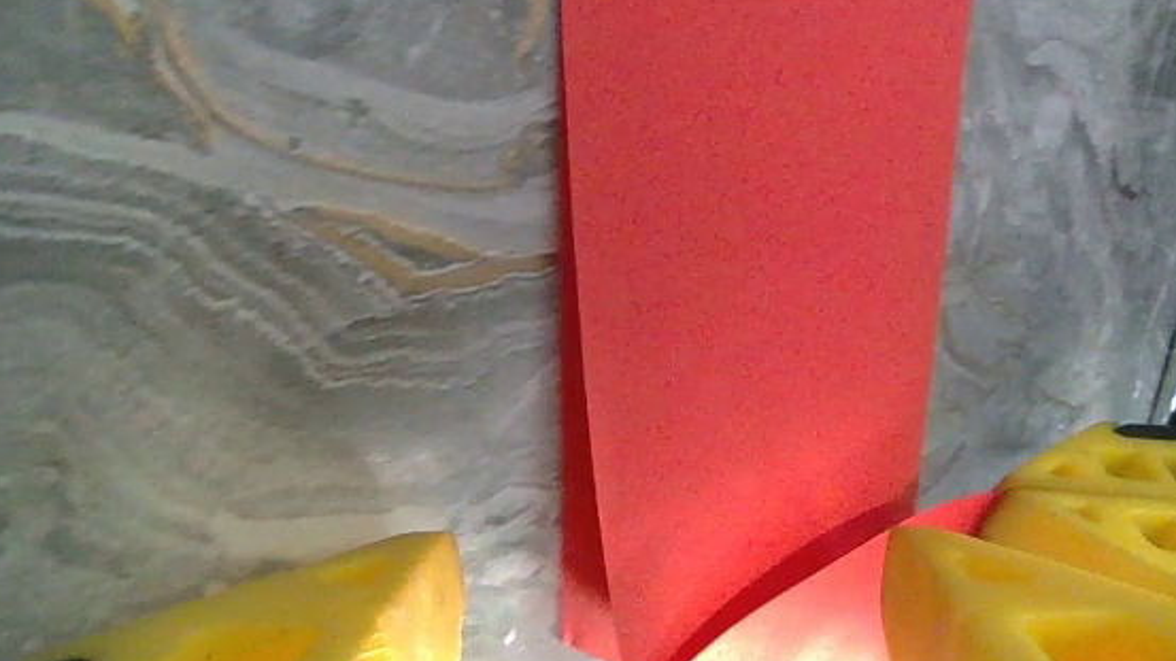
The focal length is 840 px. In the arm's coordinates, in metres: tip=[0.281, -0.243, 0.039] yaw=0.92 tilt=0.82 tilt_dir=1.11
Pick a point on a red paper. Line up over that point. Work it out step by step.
Red paper: pixel (762, 81)
Where the gripper would land: (526, 486)
Error right in the picture ≈ 0.044 m
Error up in the picture ≈ 0.049 m
Picture right, in the arm's axes = (cos(yaw), sin(yaw)) = (cos(0.92), sin(0.92)) = (0.606, 0.796)
Picture up, in the arm's axes = (-sin(yaw), cos(yaw)) = (-0.796, 0.606)
Move = error right · picture right + error up · picture up = 0.044 · (0.606, 0.796) + 0.049 · (-0.796, 0.606) = (-0.012, 0.065) m
Target = tip + move = (0.281, -0.243) + (-0.012, 0.065) = (0.269, -0.178) m
Length of the move = √((-0.012)² + 0.065²) = 0.066 m
Lined up before the move (within 0.02 m)? 0.066 ≥ 0.02, so no
